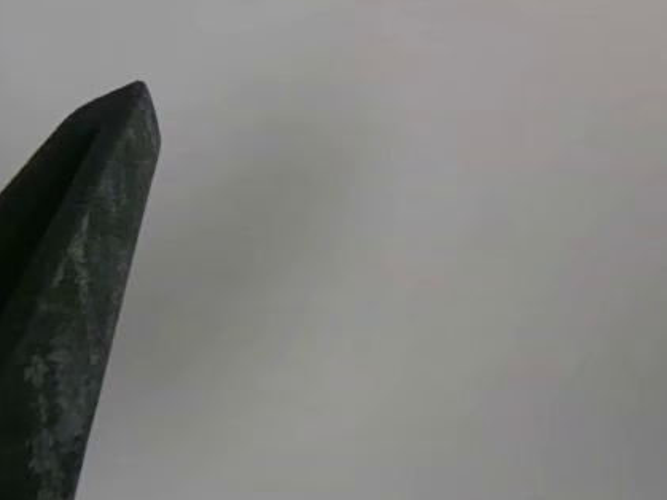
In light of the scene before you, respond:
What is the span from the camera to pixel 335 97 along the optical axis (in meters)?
0.27

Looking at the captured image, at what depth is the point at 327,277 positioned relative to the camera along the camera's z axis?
10.46 inches

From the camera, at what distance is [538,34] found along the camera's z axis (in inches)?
10.36

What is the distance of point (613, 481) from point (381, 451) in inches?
2.34

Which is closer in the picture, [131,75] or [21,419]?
[21,419]

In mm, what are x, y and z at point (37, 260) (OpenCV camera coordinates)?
(-26, 1, 95)

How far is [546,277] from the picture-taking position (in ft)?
0.86

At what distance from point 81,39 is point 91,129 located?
16.7cm

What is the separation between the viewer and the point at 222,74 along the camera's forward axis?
26.9 centimetres

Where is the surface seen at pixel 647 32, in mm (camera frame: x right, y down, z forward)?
(83, -57, 261)

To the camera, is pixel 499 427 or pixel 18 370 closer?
pixel 18 370

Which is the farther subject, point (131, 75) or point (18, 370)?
point (131, 75)

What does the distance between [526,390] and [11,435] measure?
0.19 meters

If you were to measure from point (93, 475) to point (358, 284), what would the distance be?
0.08m

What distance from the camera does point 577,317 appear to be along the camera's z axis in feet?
0.86

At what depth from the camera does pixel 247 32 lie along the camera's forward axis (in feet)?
0.88

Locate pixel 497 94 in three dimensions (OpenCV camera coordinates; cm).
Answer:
(4.3, -4.1, 26.4)

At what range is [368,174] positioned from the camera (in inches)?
10.45

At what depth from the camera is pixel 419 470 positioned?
0.863 feet

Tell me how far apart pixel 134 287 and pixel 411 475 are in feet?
0.28
